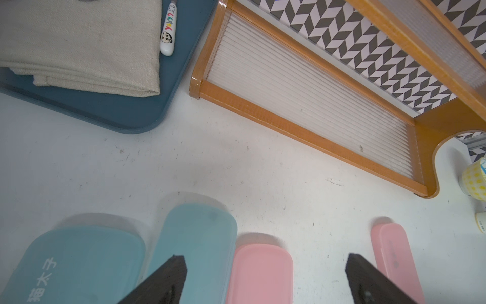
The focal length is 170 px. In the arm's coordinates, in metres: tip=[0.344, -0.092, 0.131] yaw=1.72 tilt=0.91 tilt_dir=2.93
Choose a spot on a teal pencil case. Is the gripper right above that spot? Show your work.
Teal pencil case: at (199, 237)
Spot straight below the gripper: (216, 245)
Gap right in the image ≈ -0.019 m
Gap up in the image ≈ 0.009 m
Image right, in the arm's axes = (cos(yaw), sin(yaw)) = (cos(1.72), sin(1.72)) = (-0.149, 0.989)
Image up, in the arm's axes = (-sin(yaw), cos(yaw)) = (-0.989, -0.149)
Move = gap right * image right + gap up * image up = -0.019 * (-0.149, 0.989) + 0.009 * (-0.989, -0.149) = (-0.006, -0.020) m
New position = tip + move = (0.344, -0.092) + (-0.006, -0.020) = (0.338, -0.112) m
Length of the move = sqrt((-0.006)^2 + (-0.020)^2) = 0.021 m
Lined up (within 0.02 m)? 0.021 >= 0.02, so no
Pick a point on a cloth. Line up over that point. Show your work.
Cloth: at (79, 47)
Spot straight below the gripper: (216, 245)
Gap right in the image ≈ -0.163 m
Gap up in the image ≈ 0.185 m
Image right, in the arm's axes = (cos(yaw), sin(yaw)) = (cos(1.72), sin(1.72)) = (-0.149, 0.989)
Image up, in the arm's axes = (-sin(yaw), cos(yaw)) = (-0.989, -0.149)
Move = gap right * image right + gap up * image up = -0.163 * (-0.149, 0.989) + 0.185 * (-0.989, -0.149) = (-0.159, -0.189) m
New position = tip + move = (0.344, -0.092) + (-0.159, -0.189) = (0.185, -0.281) m
Length of the move = sqrt((-0.159)^2 + (-0.189)^2) = 0.247 m
Lined up already (within 0.02 m)? 0.247 >= 0.02, so no
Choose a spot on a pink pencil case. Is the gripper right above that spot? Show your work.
Pink pencil case: at (263, 273)
Spot straight below the gripper: (216, 245)
Gap right in the image ≈ 0.059 m
Gap up in the image ≈ -0.030 m
Image right, in the arm's axes = (cos(yaw), sin(yaw)) = (cos(1.72), sin(1.72)) = (-0.149, 0.989)
Image up, in the arm's axes = (-sin(yaw), cos(yaw)) = (-0.989, -0.149)
Move = gap right * image right + gap up * image up = 0.059 * (-0.149, 0.989) + (-0.030) * (-0.989, -0.149) = (0.021, 0.063) m
New position = tip + move = (0.344, -0.092) + (0.021, 0.063) = (0.365, -0.029) m
Length of the move = sqrt(0.021^2 + 0.063^2) = 0.066 m
Lined up (within 0.02 m)? 0.066 >= 0.02, so no
